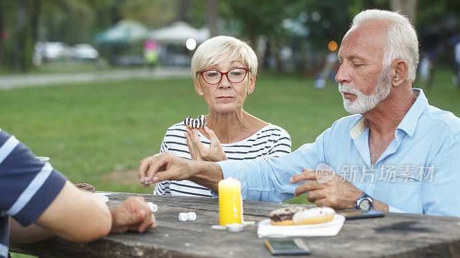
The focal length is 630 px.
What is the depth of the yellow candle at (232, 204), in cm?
234.0
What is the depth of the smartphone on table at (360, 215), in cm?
235.4
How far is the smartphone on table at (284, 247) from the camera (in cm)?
189.0
